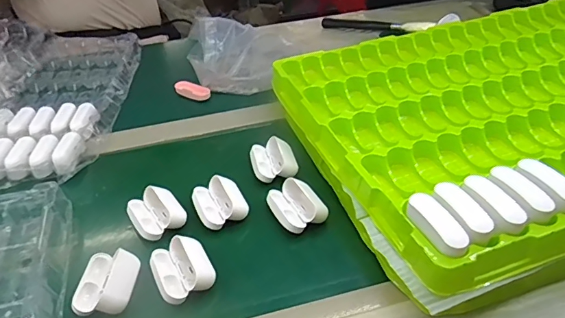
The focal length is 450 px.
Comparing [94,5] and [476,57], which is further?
[94,5]

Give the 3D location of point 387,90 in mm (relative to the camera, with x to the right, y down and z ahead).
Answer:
(142, -93, 613)

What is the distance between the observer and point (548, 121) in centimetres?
54.0

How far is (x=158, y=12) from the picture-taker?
997mm

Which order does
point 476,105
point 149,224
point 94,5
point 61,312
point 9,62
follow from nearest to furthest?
1. point 61,312
2. point 149,224
3. point 476,105
4. point 9,62
5. point 94,5

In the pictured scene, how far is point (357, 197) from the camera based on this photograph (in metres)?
0.465

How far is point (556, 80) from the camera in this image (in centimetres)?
62.4

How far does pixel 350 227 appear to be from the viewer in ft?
1.618

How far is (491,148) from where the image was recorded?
1.671 ft

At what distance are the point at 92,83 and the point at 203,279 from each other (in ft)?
1.547

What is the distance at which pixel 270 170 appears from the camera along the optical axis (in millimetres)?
561

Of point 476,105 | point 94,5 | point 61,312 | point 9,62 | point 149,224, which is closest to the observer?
point 61,312

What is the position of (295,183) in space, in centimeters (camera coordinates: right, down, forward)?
(1.5, 2.8, 51.9)

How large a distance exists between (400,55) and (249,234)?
1.246 feet

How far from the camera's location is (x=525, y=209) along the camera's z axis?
1.294ft

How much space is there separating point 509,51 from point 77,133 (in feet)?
2.084

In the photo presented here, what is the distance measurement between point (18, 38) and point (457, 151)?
28.71 inches

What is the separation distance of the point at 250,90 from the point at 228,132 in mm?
124

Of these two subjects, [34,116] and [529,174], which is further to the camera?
[34,116]

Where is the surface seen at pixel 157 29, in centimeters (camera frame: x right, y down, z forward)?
(-28.4, -29.2, 101.0)

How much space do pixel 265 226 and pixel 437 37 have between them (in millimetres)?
429

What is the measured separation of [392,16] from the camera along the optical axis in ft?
3.056
